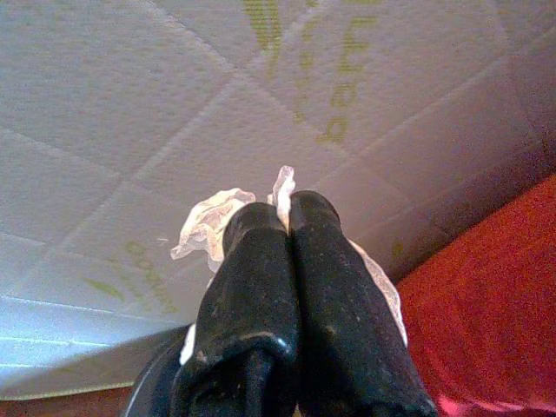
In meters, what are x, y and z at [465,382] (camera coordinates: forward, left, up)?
(0.302, -0.162, -0.154)

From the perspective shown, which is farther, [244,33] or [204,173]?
[204,173]

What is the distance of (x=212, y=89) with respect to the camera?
182 millimetres

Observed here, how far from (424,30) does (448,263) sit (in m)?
0.215

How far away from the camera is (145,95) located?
17.7cm

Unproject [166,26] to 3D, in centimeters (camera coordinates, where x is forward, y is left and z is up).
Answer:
(15.1, 4.8, 7.7)

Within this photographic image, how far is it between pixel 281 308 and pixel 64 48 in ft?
0.513

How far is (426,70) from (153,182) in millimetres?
180

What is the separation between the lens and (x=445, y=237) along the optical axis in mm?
396

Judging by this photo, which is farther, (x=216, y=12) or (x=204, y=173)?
(x=204, y=173)

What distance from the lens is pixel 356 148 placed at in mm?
243

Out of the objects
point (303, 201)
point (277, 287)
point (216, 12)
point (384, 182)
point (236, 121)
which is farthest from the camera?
point (384, 182)

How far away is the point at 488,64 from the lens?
0.200 m

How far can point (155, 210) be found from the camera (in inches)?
10.17

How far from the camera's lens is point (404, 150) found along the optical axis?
0.831 feet

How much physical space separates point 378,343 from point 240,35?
0.488ft

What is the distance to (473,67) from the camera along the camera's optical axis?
200 millimetres
